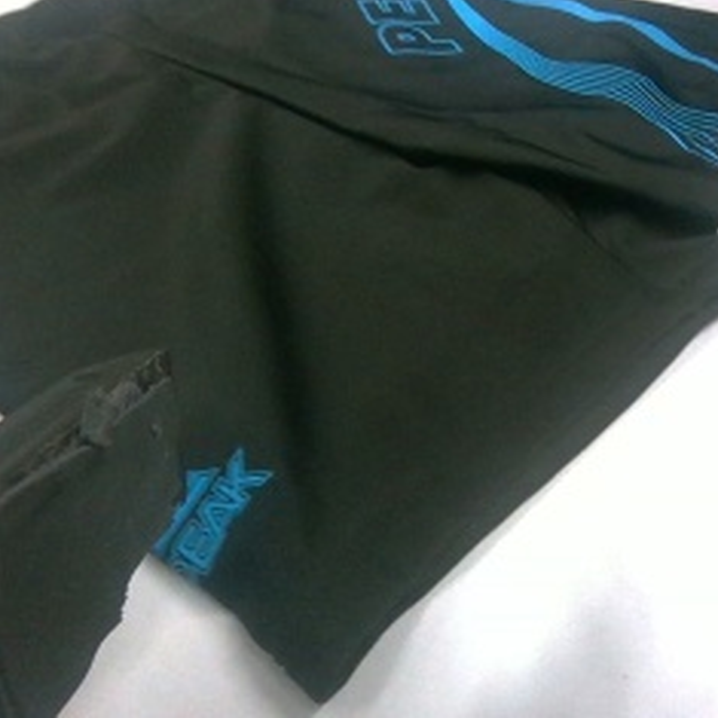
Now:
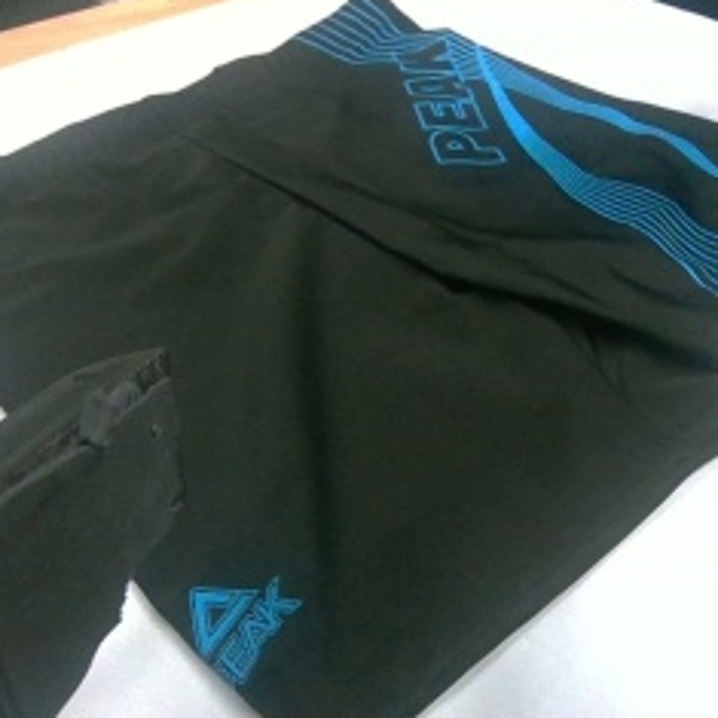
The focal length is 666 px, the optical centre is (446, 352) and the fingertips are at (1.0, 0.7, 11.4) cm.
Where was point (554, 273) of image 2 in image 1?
[529, 140]
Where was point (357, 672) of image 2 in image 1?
[348, 548]
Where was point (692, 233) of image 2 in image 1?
[669, 107]
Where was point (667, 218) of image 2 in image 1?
[643, 92]
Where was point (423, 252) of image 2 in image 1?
[381, 128]
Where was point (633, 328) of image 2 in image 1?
[622, 188]
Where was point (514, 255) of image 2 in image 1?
[484, 126]
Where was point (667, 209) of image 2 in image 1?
[642, 84]
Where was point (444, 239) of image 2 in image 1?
[403, 116]
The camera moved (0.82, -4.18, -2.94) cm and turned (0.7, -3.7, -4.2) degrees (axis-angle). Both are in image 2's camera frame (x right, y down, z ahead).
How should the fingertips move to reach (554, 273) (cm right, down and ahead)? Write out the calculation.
Same point in image 1: (529, 140)
Lens distortion: small
Corrected for the turn = (529, 140) rotated by (-0.7, 3.7, 4.2) degrees = (588, 155)
Disparity in y = 155 - 273 = -118 px
Pixels from centre = 155 - 352 = -197 px
Depth = (focal length * move down - pixels from centre * move ahead) / disparity = (666 * (-4.18) - (-197) * (-2.94)) / (-118) = (-2783.88 - 579.18) / (-118) = -3363.06 / (-118) = 28.5 cm
Right of the camera = (x - centre x) * depth / focal length = (554 - 446) * 28.5 / 666 = 4.6 cm
Down from the camera = (y - centre y) * depth / focal length = (273 - 352) * 28.5 / 666 = -3.4 cm
From the fingertips = (right, down, depth) - fingertips = (4.6, -3.4, 28.5) - (1.0, 0.7, 11.4) = (3.6, -4.1, 17.1) cm
Between the fingers? no
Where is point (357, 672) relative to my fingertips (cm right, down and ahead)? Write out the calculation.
Same point in image 1: (348, 548)
Lens distortion: small
Corrected for the turn = (348, 548) rotated by (-0.7, 3.7, 4.2) degrees = (377, 549)
Disparity in y = 549 - 672 = -123 px
Pixels from centre = 549 - 352 = 197 px
Depth = (focal length * move down - pixels from centre * move ahead) / disparity = (666 * (-4.18) - 197 * (-2.94)) / (-123) = (-2783.88 - (-579.18)) / (-123) = -2204.7 / (-123) = 17.9 cm
Right of the camera = (x - centre x) * depth / focal length = (357 - 446) * 17.9 / 666 = -2.4 cm
Down from the camera = (y - centre y) * depth / focal length = (672 - 352) * 17.9 / 666 = 8.6 cm
From the fingertips = (right, down, depth) - fingertips = (-2.4, 8.6, 17.9) - (1.0, 0.7, 11.4) = (-3.4, 7.9, 6.5) cm
Between the fingers? no
